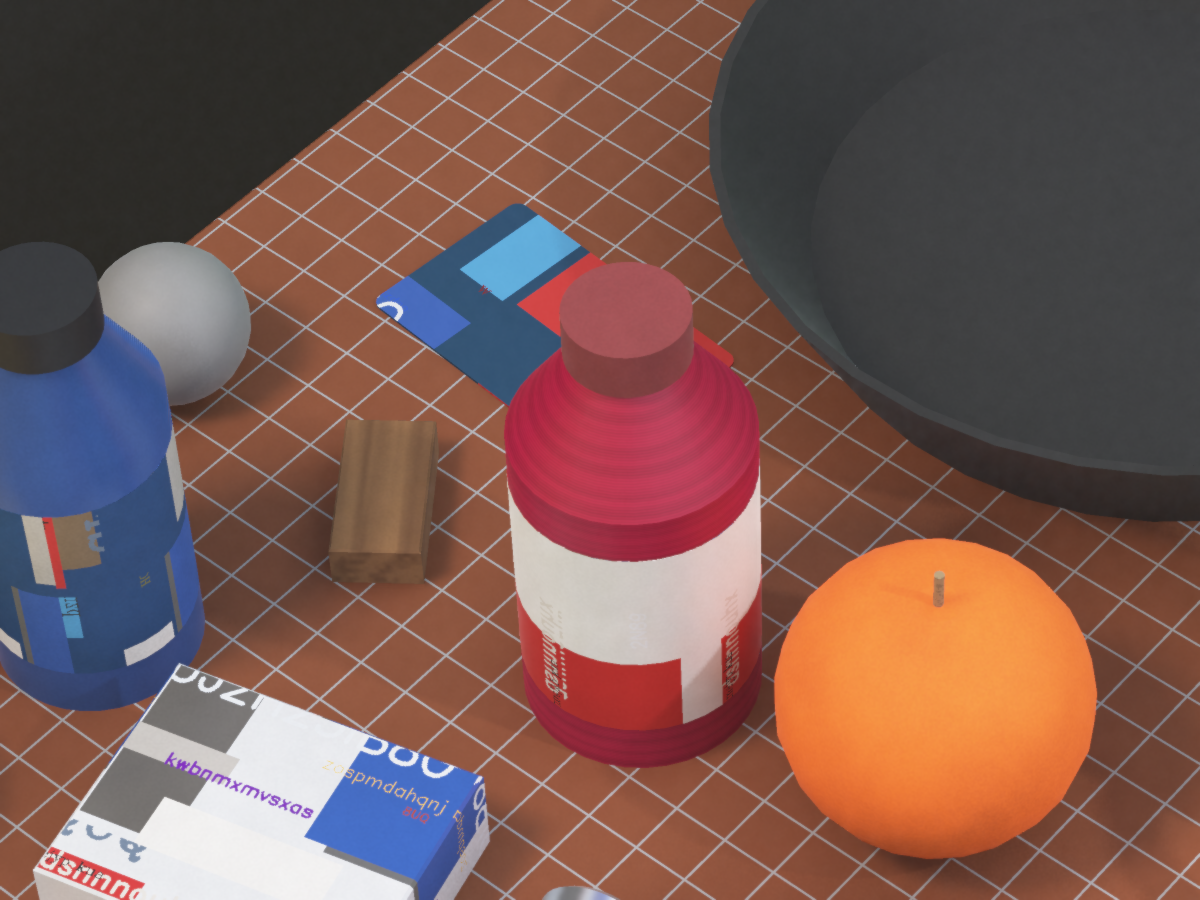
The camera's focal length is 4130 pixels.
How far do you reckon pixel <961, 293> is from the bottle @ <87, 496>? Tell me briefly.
I'd say 26.1 cm.
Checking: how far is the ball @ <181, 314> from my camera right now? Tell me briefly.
It's about 106.0 cm away.
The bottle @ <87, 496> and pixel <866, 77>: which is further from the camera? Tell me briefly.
Pixel <866, 77>, by depth.
